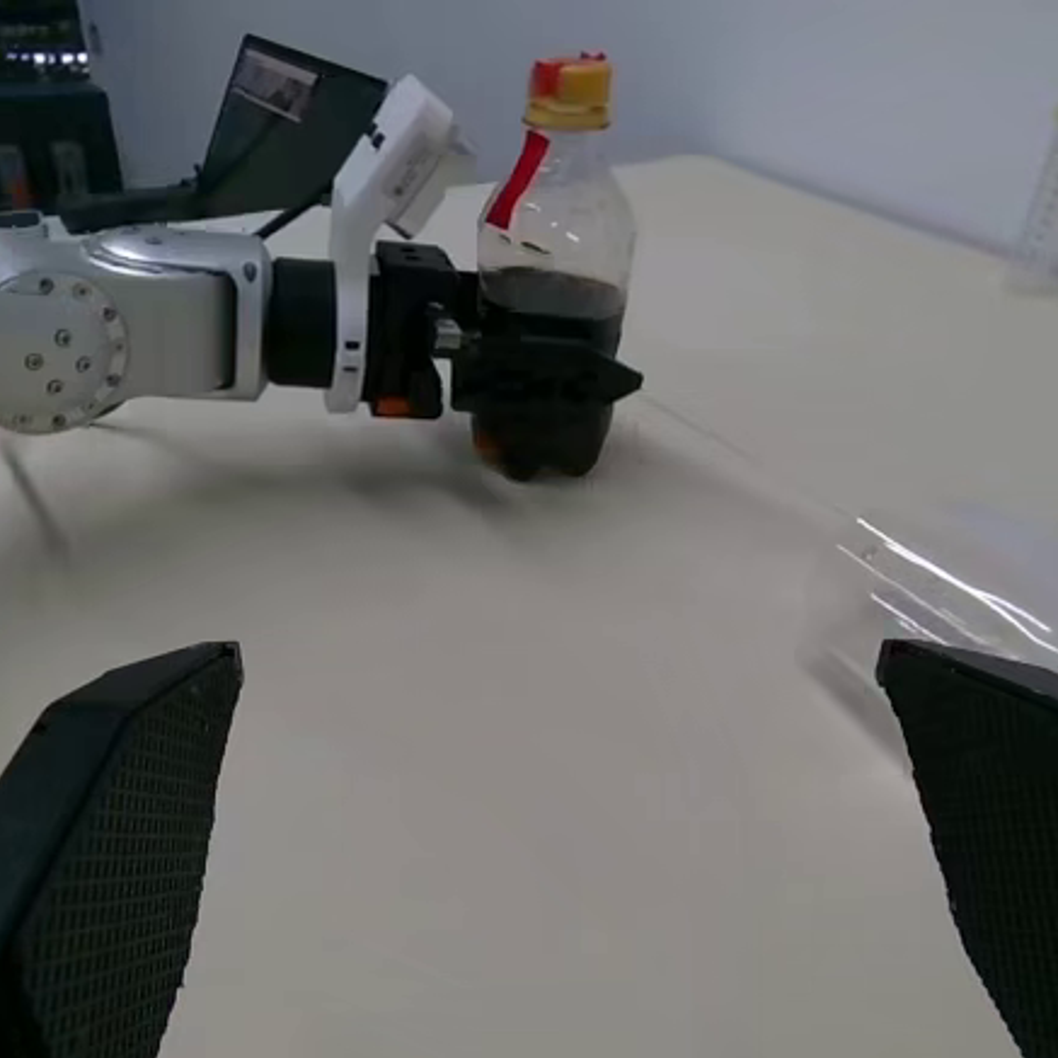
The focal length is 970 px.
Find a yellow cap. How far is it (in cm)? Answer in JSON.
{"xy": [570, 85], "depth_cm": 34.6}
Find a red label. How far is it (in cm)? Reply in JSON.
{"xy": [538, 144], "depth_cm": 35.9}
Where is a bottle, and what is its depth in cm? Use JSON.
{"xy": [555, 236], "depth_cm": 36.4}
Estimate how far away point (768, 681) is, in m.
0.320
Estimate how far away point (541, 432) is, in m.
0.399
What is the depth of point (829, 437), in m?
0.469
